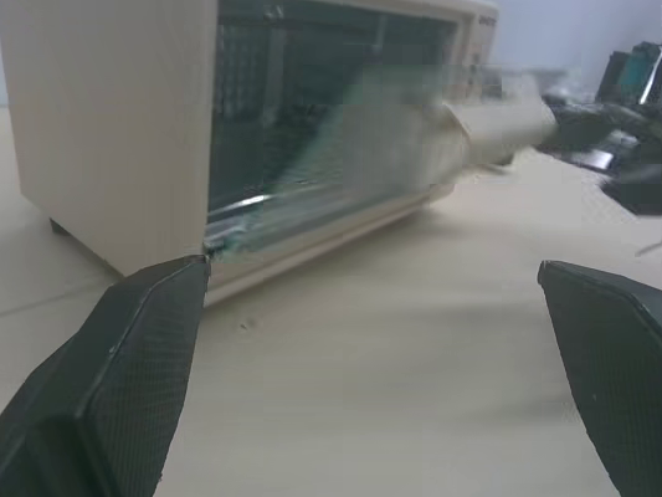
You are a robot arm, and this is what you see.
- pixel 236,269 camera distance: 25.3 centimetres
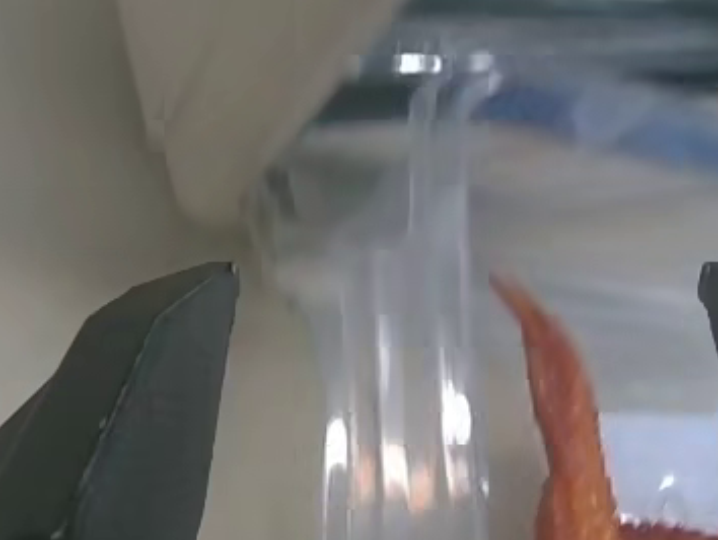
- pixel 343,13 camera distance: 9.2 centimetres
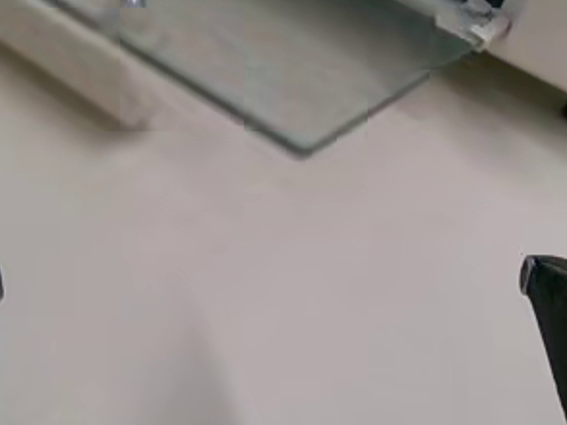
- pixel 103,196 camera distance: 21.5 centimetres
